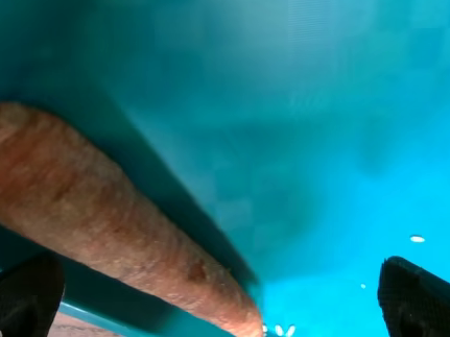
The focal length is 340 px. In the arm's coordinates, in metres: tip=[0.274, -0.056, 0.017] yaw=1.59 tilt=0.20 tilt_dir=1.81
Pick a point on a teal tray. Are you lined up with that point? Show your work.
Teal tray: at (312, 97)
Spot straight below the gripper: (205, 219)
Gap right in the picture ≈ 0.034 m
Gap up in the picture ≈ 0.041 m
Picture right, in the arm's axes = (cos(yaw), sin(yaw)) = (cos(1.59), sin(1.59)) = (-0.019, 1.000)
Picture up, in the arm's axes = (-sin(yaw), cos(yaw)) = (-1.000, -0.019)
Move = gap right × picture right + gap up × picture up = 0.034 × (-0.019, 1.000) + 0.041 × (-1.000, -0.019) = (-0.042, 0.033) m
Target = tip + move = (0.274, -0.056) + (-0.042, 0.033) = (0.232, -0.023) m
Length of the move = √((-0.042)² + 0.033²) = 0.053 m
Lined up (within 0.02 m)? 0.053 ≥ 0.02, so no
